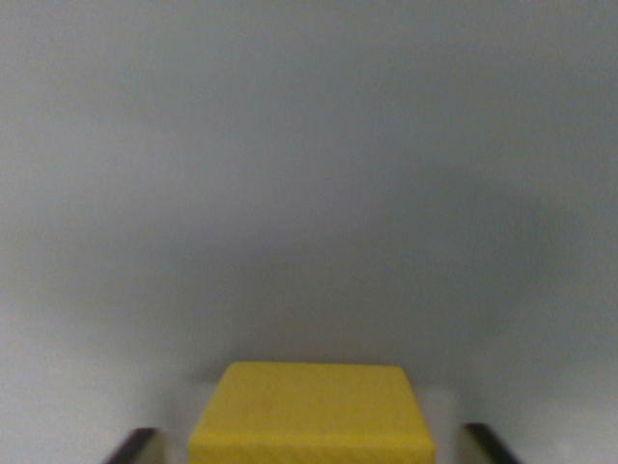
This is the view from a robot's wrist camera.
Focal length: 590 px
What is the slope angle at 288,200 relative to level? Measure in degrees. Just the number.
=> 0
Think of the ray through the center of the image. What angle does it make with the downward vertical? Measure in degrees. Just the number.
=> 5
